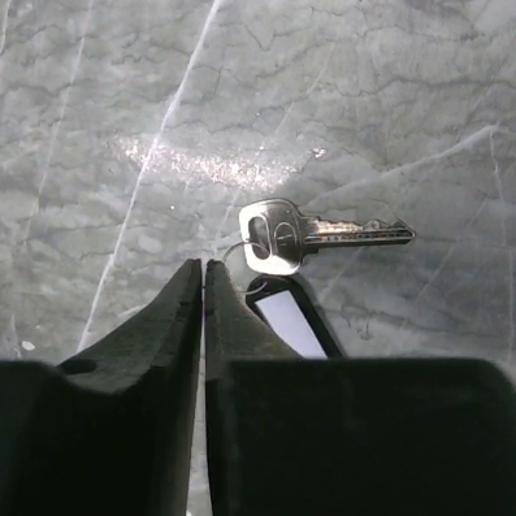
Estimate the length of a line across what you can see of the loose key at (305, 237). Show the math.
Actual size ≈ 5.5 cm
Opposite edges: (241, 237), (413, 237)
Size in the image = 413 - 241 = 172 px
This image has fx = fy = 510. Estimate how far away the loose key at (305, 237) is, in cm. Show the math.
Distance = focal length × actual size / size in the image = 510 × 5.5 / 172 = 16.3 cm
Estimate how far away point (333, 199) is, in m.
0.155
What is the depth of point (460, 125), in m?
0.133
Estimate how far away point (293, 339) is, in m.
0.173
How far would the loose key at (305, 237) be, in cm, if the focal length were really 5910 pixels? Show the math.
Distance = focal length × actual size / size in the image = 5910 × 5.5 / 172 = 189.0 cm
